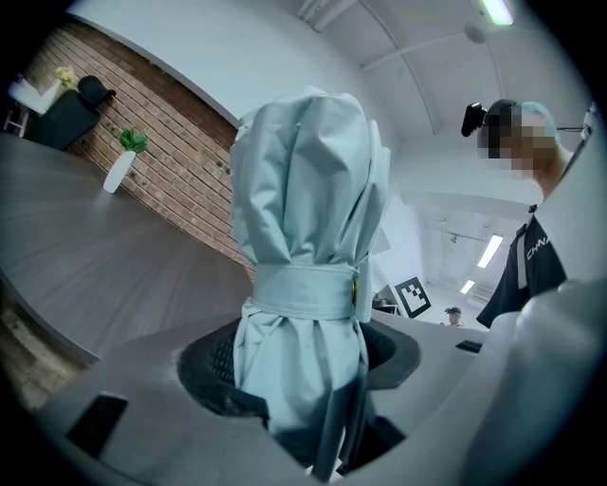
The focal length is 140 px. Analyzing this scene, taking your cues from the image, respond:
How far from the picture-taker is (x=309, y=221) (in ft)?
0.278

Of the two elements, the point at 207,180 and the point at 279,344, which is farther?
the point at 207,180

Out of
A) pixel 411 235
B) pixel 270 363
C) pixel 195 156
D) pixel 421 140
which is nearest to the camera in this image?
pixel 270 363

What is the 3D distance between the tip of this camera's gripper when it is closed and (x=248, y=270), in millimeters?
951

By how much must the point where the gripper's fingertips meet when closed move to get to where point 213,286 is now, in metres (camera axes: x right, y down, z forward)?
(-0.327, 0.109, 0.339)

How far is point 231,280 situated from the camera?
0.601 meters

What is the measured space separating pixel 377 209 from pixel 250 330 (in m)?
0.110

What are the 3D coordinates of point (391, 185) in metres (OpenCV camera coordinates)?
(0.975, -0.613, 1.392)

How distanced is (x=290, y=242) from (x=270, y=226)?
0.016m

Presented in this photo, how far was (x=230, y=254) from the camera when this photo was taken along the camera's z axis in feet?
2.876

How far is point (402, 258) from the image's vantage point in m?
2.201

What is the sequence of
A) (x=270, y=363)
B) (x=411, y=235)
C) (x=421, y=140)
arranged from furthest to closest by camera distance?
(x=411, y=235) → (x=421, y=140) → (x=270, y=363)

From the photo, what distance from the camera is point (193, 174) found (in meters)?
0.654

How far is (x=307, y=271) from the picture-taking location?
86mm

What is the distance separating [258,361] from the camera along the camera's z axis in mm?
65

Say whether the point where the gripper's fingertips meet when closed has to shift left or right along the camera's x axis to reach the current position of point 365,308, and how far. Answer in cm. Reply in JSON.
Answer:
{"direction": "right", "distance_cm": 3.0}

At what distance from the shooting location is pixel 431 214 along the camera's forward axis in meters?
2.222

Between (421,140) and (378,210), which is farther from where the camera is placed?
(421,140)

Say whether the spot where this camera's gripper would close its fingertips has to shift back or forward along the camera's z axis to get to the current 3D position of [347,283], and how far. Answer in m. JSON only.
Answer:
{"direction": "back", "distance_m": 0.022}

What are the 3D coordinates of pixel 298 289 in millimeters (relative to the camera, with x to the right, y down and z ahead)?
(-3, 30, 85)

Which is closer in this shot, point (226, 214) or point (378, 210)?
point (378, 210)

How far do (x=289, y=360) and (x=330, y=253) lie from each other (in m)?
0.068

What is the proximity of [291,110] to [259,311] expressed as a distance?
138 mm

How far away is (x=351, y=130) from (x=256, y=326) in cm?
13.8

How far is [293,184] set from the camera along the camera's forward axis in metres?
0.083

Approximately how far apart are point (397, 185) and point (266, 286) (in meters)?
1.748

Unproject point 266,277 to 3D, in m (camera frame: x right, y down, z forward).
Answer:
(-0.025, 0.024, 0.091)
